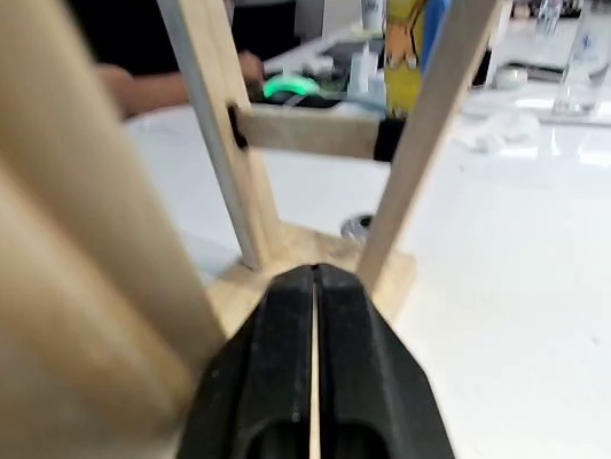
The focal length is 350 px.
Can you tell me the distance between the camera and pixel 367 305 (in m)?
0.07

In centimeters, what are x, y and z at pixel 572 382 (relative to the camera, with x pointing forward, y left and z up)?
(19.4, -15.4, -8.8)

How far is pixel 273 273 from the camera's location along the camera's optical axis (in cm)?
27.8

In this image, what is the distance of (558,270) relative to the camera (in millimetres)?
278

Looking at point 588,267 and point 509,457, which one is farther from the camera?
point 588,267

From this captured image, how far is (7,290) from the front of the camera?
5.9 cm

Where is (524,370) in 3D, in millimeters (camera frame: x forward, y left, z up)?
(202, -131, -84)

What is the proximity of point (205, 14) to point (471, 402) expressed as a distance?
0.864 ft

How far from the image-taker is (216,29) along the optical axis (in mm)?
215

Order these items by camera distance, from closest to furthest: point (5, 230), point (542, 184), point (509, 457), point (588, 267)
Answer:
1. point (5, 230)
2. point (509, 457)
3. point (588, 267)
4. point (542, 184)

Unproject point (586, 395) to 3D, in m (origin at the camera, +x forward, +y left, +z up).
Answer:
(0.186, -0.157, -0.093)

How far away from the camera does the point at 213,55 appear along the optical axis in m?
0.22

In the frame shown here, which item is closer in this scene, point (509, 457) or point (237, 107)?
point (509, 457)

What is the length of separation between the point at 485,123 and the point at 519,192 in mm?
202

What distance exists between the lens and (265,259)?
281mm

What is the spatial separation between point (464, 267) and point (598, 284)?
94 mm

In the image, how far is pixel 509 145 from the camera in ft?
1.57

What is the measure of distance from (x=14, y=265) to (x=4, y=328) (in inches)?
0.45

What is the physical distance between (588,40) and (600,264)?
0.40 m

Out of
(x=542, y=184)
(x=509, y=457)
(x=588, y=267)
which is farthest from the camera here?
(x=542, y=184)

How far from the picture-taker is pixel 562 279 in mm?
269

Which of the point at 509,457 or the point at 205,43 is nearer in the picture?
the point at 509,457
